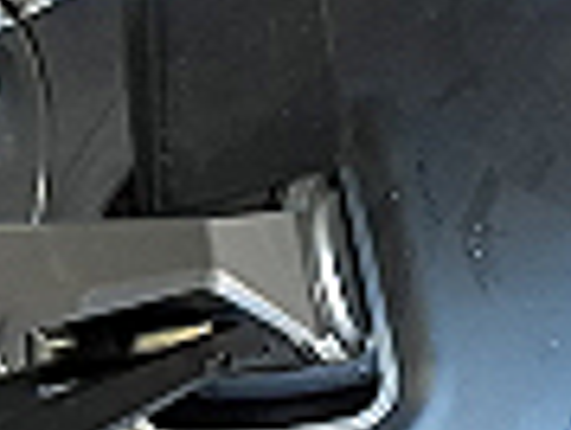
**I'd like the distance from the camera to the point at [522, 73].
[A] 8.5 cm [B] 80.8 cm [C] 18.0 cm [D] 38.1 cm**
[D] 38.1 cm

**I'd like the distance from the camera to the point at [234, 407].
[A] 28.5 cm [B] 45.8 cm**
[B] 45.8 cm

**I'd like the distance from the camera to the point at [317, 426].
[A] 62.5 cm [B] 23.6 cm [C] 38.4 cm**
[C] 38.4 cm

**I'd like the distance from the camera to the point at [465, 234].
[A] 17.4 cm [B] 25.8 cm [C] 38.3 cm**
[C] 38.3 cm

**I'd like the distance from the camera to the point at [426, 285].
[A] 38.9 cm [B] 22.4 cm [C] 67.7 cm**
[A] 38.9 cm

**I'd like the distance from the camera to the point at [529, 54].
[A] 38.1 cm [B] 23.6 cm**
[A] 38.1 cm

